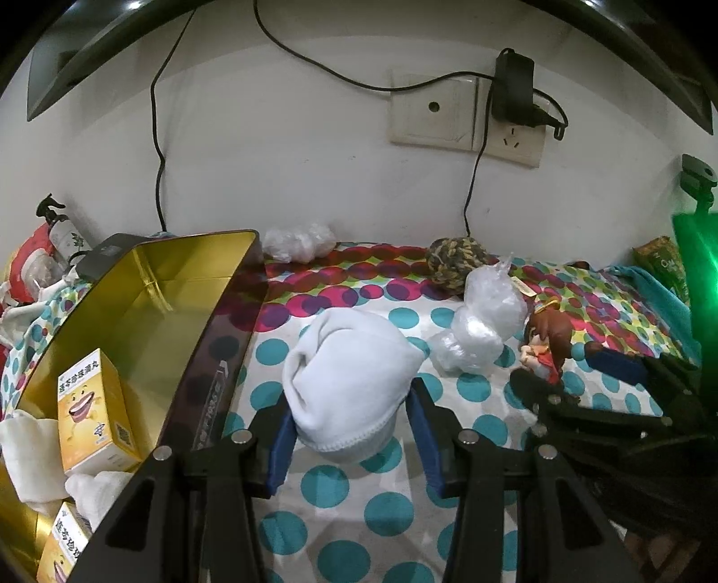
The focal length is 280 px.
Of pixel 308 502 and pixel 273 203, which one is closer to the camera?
pixel 308 502

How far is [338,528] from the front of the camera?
104mm

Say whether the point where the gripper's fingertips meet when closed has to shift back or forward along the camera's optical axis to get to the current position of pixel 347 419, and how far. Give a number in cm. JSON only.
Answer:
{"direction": "back", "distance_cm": 3.6}

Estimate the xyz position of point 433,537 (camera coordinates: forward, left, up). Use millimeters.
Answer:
(97, -39, -113)

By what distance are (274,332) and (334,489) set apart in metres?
0.12

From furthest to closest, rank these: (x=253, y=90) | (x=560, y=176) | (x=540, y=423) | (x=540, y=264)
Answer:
(x=540, y=264), (x=560, y=176), (x=253, y=90), (x=540, y=423)

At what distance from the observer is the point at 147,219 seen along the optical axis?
12.26 inches

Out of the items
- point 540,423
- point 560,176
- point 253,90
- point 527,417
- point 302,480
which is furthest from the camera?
point 560,176

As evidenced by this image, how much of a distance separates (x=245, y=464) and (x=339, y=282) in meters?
0.20

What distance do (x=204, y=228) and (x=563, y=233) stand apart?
0.48 m

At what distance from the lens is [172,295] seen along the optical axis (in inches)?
9.21

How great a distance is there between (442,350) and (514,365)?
6.6cm

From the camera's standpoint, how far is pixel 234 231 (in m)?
0.22

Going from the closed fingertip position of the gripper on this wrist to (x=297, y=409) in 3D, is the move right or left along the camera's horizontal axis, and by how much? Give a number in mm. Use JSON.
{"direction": "left", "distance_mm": 21}

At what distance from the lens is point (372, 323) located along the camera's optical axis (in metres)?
0.11

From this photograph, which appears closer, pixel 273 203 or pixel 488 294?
pixel 488 294

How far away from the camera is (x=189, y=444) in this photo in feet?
0.33

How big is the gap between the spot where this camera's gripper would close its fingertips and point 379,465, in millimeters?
51

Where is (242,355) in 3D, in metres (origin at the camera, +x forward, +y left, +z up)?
(0.180, 0.078, -0.032)

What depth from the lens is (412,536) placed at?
0.325 ft

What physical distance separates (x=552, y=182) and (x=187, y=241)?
1.316 feet

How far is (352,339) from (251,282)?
0.423ft

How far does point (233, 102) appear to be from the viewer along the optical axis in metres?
0.21

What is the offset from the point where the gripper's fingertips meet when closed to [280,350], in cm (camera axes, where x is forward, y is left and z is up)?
(6.1, 5.3, 0.5)

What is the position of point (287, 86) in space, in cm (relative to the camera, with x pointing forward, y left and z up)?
(20.6, 6.8, 22.6)

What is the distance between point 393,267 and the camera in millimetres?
274

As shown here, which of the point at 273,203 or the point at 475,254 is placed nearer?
the point at 475,254
